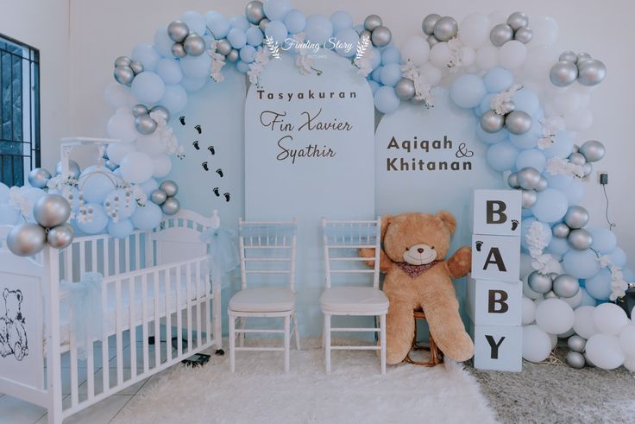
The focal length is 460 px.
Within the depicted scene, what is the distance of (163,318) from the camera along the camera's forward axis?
321cm

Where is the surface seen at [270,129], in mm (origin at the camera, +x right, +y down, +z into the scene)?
(-315, -550, 3066)

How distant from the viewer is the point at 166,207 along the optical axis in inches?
115

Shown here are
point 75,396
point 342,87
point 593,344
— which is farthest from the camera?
point 342,87

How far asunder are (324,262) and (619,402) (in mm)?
1722

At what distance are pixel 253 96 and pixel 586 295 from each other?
2.47 metres

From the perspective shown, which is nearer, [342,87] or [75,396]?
[75,396]

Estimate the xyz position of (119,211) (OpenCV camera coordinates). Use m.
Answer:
(-1.15, -0.01, 2.66)

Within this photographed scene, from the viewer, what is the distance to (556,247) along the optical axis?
9.16 ft

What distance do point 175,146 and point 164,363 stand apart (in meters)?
1.31

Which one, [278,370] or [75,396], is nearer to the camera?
[75,396]

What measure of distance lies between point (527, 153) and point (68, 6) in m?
3.34

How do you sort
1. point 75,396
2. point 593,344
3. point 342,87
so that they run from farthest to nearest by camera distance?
1. point 342,87
2. point 593,344
3. point 75,396

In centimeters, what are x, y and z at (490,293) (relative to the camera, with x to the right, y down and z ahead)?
(99, 47, 263)

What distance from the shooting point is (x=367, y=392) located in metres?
2.35

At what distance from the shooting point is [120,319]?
2.18 metres

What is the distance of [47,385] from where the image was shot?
76.9 inches

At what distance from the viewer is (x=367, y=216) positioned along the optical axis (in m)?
3.04

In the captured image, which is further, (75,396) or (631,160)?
(631,160)

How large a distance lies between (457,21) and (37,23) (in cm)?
284

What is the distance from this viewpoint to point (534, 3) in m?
3.11

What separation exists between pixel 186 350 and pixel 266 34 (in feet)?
6.62

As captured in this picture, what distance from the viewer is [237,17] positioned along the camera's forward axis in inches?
114
